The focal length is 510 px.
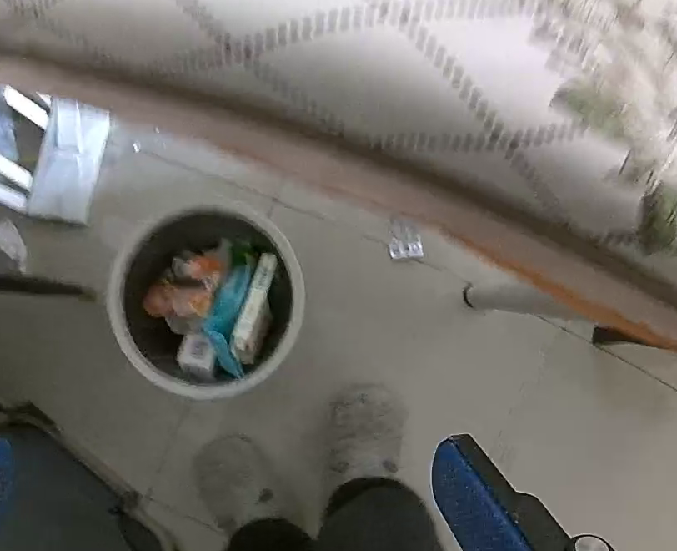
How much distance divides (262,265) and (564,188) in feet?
1.634

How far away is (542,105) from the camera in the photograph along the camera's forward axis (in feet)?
0.570

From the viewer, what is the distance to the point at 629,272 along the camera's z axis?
0.625 feet

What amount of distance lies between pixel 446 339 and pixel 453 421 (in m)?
0.146

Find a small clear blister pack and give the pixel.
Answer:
(403,240)

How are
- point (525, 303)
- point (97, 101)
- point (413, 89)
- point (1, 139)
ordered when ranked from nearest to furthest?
point (413, 89), point (97, 101), point (525, 303), point (1, 139)

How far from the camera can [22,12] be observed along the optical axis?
6.76 inches

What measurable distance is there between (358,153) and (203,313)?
44.4 centimetres

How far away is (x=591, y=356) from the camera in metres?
0.907

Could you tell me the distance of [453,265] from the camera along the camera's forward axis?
0.904 metres

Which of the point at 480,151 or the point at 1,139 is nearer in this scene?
the point at 480,151

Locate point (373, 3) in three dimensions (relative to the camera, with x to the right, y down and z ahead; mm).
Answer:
(18, -100, 173)

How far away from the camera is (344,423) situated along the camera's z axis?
0.826m

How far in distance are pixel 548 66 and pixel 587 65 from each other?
0.020 metres

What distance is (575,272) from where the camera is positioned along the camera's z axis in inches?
7.87

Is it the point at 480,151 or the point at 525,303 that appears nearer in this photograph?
the point at 480,151

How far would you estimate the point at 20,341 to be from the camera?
2.766 ft

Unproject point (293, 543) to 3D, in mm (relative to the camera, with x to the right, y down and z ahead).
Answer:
(-51, 392, 682)
